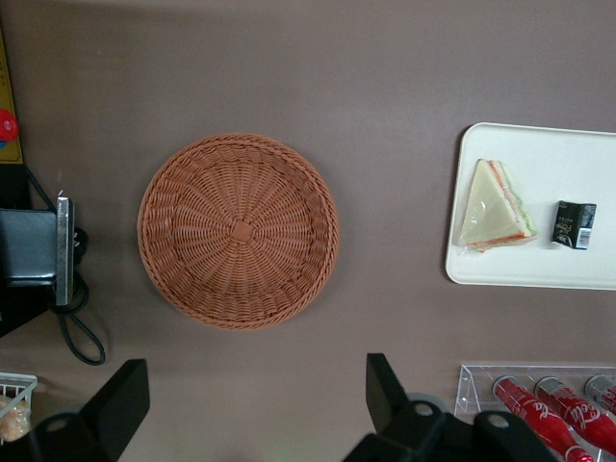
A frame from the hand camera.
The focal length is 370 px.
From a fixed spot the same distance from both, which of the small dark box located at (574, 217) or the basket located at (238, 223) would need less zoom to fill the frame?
the basket

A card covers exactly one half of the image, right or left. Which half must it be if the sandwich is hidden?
right

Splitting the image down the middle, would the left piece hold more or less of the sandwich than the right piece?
less

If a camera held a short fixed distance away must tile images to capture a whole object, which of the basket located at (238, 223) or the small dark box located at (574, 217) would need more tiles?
the basket

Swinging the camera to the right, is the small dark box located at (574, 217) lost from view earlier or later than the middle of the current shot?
later

